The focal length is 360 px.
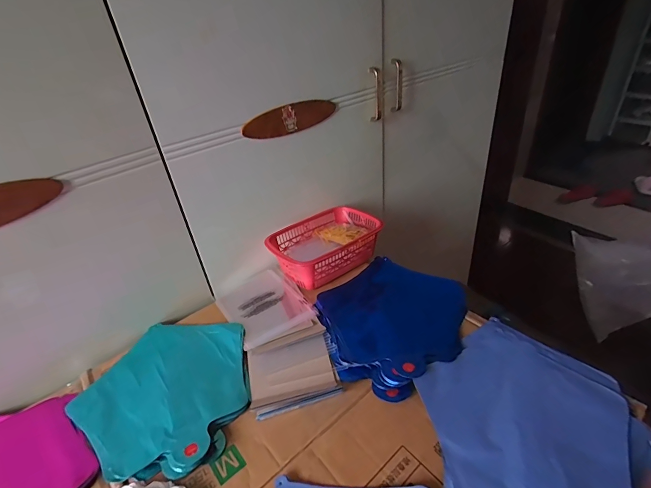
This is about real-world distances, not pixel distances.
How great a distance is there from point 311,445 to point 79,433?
308mm

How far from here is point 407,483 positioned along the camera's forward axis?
38.8cm

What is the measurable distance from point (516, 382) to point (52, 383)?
26.23 inches

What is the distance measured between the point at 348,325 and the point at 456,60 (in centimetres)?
92.9

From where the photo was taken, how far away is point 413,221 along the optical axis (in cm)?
140.5

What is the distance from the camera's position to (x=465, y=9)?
0.988 m

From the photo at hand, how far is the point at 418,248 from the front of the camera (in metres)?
1.440

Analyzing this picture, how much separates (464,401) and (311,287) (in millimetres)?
314

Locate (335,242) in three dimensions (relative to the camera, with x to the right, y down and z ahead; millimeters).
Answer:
(20, -2, 724)

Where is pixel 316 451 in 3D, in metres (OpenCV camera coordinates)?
(-0.011, 0.245, 0.421)

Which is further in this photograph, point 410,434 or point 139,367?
point 139,367

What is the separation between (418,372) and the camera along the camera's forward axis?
47.6cm

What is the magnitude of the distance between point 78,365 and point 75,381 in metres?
0.026

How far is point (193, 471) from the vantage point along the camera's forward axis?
0.414 meters

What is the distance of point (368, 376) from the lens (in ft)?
1.628

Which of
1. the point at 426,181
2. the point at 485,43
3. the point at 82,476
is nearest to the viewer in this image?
the point at 82,476

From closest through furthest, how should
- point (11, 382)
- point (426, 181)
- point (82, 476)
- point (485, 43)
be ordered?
point (82, 476) < point (11, 382) < point (485, 43) < point (426, 181)

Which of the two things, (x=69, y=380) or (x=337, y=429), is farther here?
(x=69, y=380)

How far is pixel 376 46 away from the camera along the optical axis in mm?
706

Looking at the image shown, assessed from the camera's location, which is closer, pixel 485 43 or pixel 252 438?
pixel 252 438

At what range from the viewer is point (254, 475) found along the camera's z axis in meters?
0.404

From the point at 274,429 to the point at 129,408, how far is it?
0.688 ft

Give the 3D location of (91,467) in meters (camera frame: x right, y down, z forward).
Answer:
(-0.280, 0.268, 0.428)
